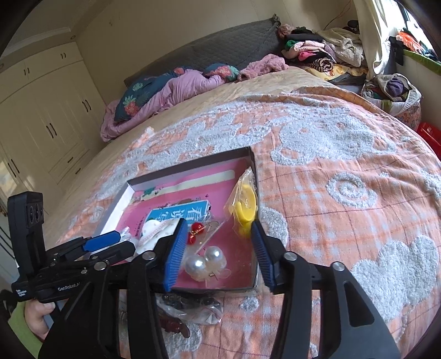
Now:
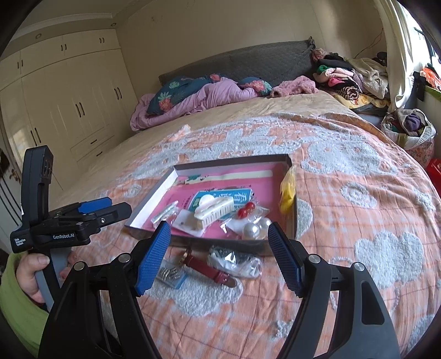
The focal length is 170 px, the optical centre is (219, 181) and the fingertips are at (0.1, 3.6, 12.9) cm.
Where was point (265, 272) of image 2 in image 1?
[227, 317]
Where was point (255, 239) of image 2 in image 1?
[199, 277]
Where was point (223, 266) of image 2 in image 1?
[171, 315]
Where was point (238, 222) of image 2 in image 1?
[187, 249]
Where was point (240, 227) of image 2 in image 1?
[185, 259]
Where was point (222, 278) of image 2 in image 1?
[173, 326]
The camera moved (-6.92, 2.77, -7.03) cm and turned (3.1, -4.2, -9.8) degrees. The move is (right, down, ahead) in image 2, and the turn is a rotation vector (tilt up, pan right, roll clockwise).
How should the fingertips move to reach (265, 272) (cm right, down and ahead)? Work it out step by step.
In image 1: (227, 317)
Lens distortion: too large to triangulate
Estimated depth ≈ 19.5 cm
Right of the camera ≈ 6.1 cm
Down from the camera ≈ 12.0 cm
Offset = (right, down, depth) − fingertips = (6.1, 12.0, 19.5) − (0.1, 3.6, 12.9) = (6.0, 8.4, 6.6) cm
Would closing now pinch that exact spot? no
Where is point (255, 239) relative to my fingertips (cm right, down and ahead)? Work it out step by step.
In image 1: (199, 277)
Lens distortion: too large to triangulate
Estimated depth ≈ 20.8 cm
Right of the camera ≈ 4.7 cm
Down from the camera ≈ 7.5 cm
Offset = (right, down, depth) − fingertips = (4.7, 7.5, 20.8) − (0.1, 3.6, 12.9) = (4.6, 3.9, 7.9) cm
Would closing now pinch that exact spot? no
